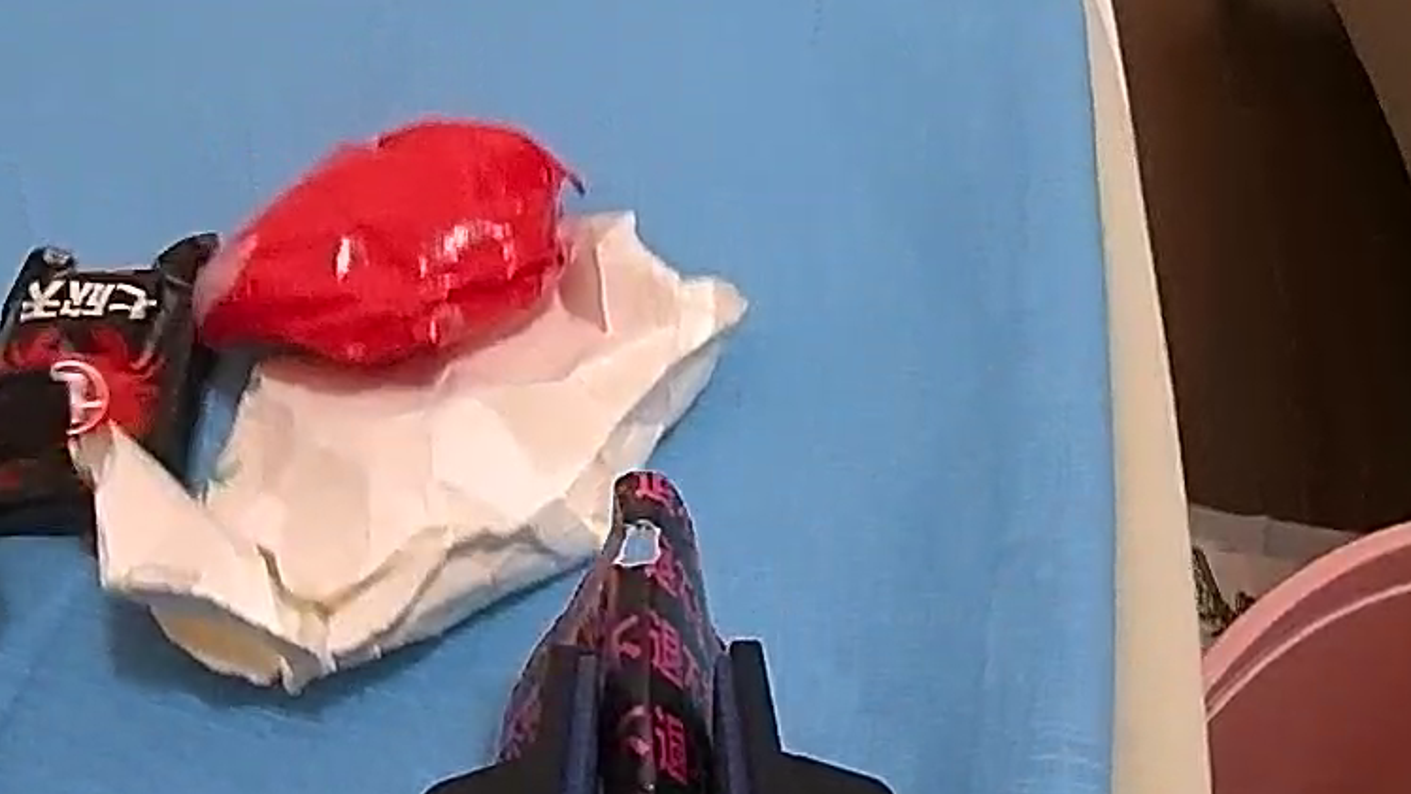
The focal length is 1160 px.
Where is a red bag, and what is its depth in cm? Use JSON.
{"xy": [417, 244], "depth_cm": 22.1}
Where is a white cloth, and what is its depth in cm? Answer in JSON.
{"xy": [374, 506], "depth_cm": 20.4}
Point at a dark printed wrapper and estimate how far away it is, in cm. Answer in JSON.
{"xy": [657, 787], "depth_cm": 10.1}
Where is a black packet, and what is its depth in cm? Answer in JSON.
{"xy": [112, 336], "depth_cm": 22.6}
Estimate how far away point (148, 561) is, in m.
0.170
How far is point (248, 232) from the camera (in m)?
0.226
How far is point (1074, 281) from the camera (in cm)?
22.4
